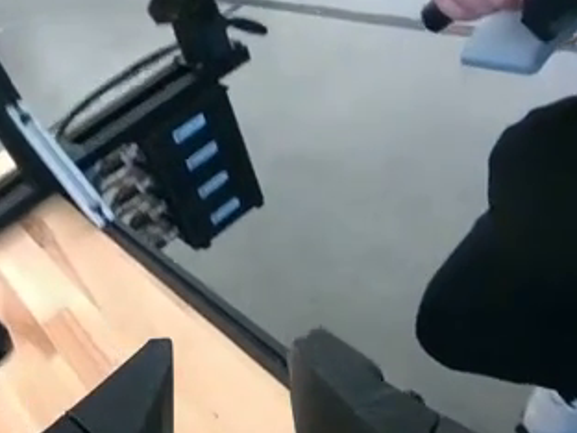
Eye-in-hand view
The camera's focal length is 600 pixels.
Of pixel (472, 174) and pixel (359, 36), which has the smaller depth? Pixel (472, 174)
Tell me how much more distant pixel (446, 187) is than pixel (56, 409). Approx. 1.27 meters
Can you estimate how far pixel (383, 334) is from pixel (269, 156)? Approx. 0.82 meters
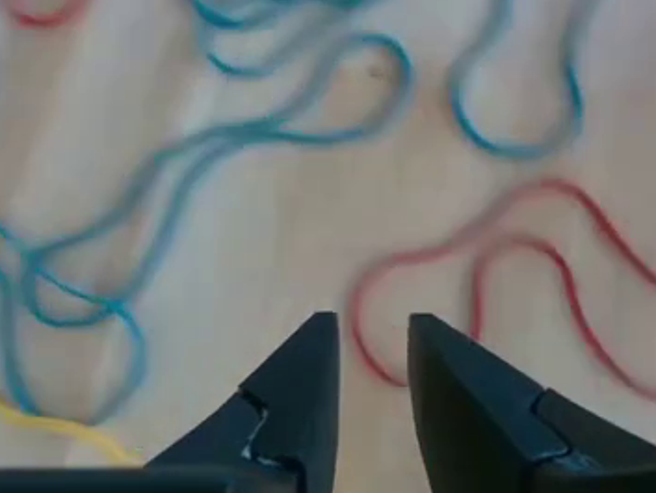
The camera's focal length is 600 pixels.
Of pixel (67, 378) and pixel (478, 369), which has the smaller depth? Pixel (478, 369)
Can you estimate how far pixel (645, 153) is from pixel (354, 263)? Approx. 0.10 meters
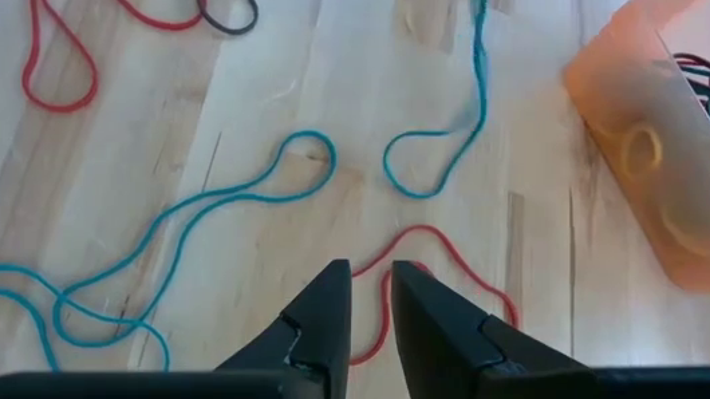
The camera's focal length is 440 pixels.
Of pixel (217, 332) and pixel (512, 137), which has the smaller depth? Pixel (217, 332)
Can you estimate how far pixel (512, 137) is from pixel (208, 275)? Approx. 0.19 meters
